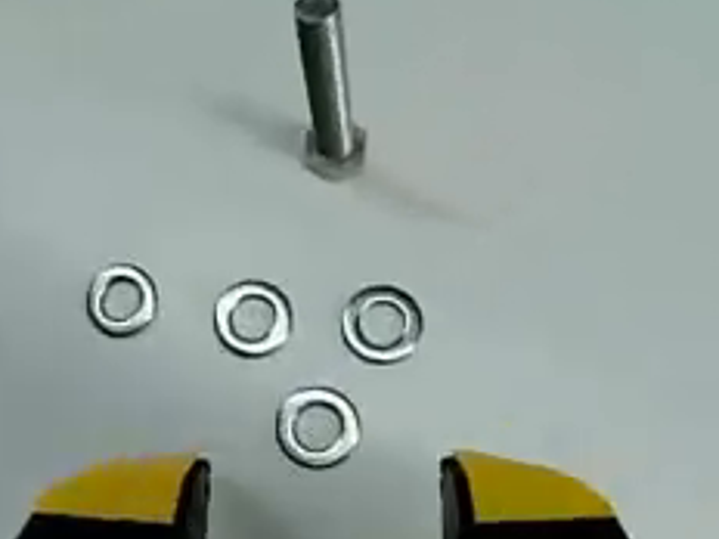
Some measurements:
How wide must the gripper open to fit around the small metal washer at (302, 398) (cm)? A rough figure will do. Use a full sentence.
The small metal washer at (302, 398) is roughly 2cm across.
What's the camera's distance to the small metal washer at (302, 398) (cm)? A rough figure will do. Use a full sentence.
The range from the camera to the small metal washer at (302, 398) is 15cm.
